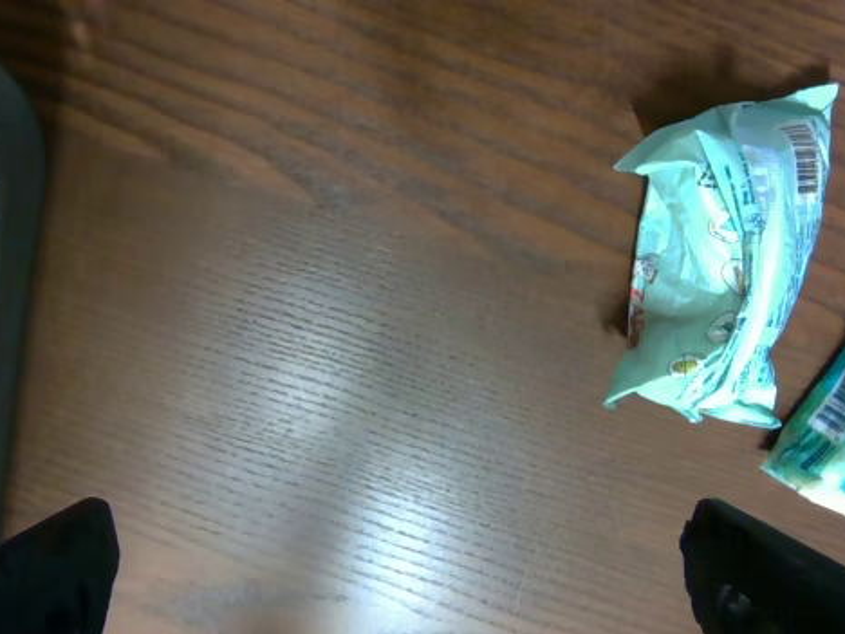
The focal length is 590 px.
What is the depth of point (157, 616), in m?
0.30
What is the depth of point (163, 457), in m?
0.27
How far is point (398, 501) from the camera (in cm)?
27.2
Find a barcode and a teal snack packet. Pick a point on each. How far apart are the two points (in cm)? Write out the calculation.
Barcode: at (798, 134), depth ~ 19.0 cm
Teal snack packet: at (735, 165), depth ~ 18.2 cm
Gap across the image ~ 2.9 cm
Depth gap = 19.0 - 18.2 = 0.8 cm
Total distance = sqrt(gap across the image**2 + depth gap**2) = sqrt(2.9**2 + 0.8**2) = 3.0 cm
